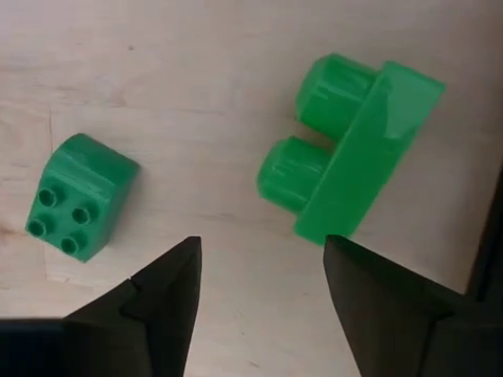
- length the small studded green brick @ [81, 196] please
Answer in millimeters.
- 53 mm
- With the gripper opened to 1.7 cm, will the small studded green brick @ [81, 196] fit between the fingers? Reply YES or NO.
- NO
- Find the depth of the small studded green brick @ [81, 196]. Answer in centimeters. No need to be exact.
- 15 cm
